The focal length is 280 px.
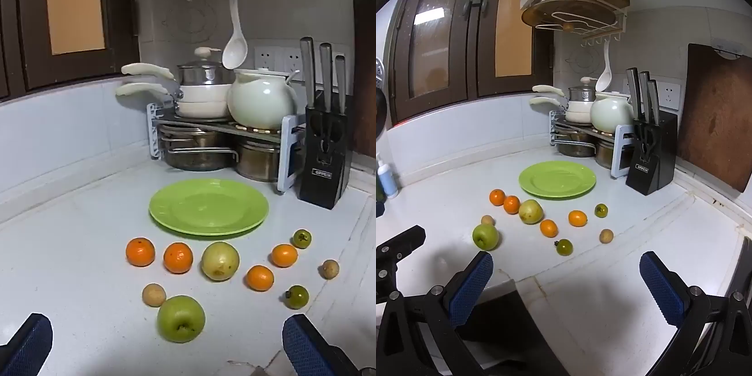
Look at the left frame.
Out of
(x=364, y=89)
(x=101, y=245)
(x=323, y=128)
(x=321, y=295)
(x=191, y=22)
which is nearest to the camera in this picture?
(x=321, y=295)

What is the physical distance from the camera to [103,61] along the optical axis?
70.9 cm

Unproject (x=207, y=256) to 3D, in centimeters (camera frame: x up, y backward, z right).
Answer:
(-8.6, -34.5, 2.5)

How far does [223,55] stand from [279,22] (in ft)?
0.628

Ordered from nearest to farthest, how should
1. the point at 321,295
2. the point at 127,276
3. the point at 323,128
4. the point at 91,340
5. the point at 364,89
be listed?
1. the point at 91,340
2. the point at 321,295
3. the point at 127,276
4. the point at 323,128
5. the point at 364,89

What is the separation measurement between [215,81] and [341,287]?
54.3 centimetres

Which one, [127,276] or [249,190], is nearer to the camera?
[127,276]

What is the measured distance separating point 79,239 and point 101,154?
1.031 feet

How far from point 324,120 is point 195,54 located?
15.12 inches

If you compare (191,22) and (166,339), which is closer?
(166,339)

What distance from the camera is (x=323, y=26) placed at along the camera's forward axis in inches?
21.87

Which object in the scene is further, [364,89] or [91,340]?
[364,89]

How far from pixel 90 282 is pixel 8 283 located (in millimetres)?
139

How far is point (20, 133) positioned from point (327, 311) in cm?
65.1

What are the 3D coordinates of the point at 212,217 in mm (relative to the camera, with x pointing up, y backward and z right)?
(-52, -500, 44)

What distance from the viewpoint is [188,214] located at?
51.0 centimetres

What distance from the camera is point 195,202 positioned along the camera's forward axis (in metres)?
0.552

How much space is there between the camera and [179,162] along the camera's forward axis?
73.5 centimetres

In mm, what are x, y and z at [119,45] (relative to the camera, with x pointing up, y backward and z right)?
(426, -731, -190)

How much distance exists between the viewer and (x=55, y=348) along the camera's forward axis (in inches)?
9.80

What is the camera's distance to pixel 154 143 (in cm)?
79.6

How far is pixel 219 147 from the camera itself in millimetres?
702

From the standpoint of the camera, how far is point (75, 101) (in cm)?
61.4
